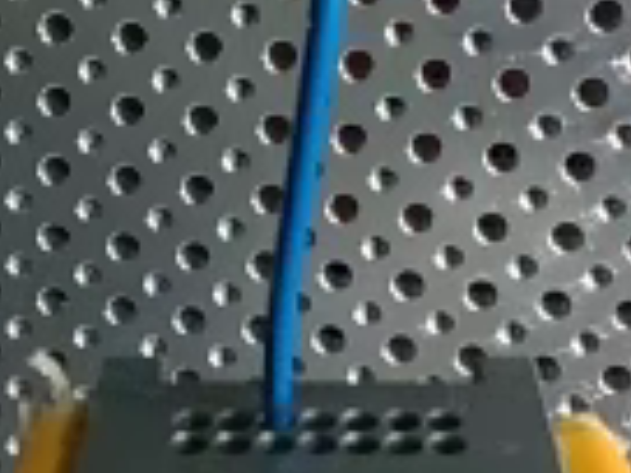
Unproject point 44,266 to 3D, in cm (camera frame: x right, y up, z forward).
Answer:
(-7.7, -0.9, 39.5)

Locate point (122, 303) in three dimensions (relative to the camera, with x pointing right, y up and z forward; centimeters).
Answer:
(-5.5, -1.9, 40.1)

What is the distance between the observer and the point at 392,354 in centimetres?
39.6

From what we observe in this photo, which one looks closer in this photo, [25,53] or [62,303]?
[25,53]

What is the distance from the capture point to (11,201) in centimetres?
39.0

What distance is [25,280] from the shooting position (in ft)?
1.304

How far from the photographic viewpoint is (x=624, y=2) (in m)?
0.346

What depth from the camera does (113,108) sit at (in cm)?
37.4

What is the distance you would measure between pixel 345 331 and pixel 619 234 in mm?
80

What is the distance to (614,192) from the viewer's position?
0.366m

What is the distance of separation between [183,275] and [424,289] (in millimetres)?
68

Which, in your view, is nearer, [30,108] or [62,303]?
[30,108]

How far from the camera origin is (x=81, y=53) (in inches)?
14.52

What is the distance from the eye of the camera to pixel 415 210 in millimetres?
380

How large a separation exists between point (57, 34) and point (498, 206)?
0.413ft

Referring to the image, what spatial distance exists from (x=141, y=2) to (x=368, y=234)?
86 millimetres

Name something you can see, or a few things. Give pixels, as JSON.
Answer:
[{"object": "connector", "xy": [317, 466]}]
